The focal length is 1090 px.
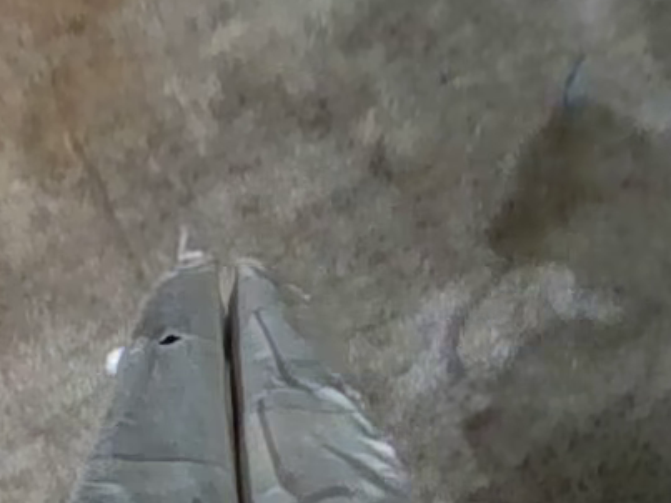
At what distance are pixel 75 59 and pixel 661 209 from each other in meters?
0.287

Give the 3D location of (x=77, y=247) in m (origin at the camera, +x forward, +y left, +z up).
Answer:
(0.508, 0.125, 0.002)

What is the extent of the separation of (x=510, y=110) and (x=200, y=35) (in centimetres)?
15.0

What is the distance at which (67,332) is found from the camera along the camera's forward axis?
1.668 ft

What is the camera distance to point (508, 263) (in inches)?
21.39

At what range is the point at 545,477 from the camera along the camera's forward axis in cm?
55.2

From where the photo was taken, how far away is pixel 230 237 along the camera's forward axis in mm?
519

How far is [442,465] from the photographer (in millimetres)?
542

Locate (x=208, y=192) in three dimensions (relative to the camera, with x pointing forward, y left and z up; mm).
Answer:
(517, 62, 28)

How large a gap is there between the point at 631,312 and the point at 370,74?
0.170 metres

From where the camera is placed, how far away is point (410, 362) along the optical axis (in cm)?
53.7

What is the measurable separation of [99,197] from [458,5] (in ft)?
0.623

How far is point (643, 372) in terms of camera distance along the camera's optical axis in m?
0.557

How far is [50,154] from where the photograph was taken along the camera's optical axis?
50.4 centimetres

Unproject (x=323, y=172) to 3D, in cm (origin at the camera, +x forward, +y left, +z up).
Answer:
(52.6, 0.9, 3.7)

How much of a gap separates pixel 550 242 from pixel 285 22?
0.537ft

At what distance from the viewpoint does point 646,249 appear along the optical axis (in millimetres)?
555
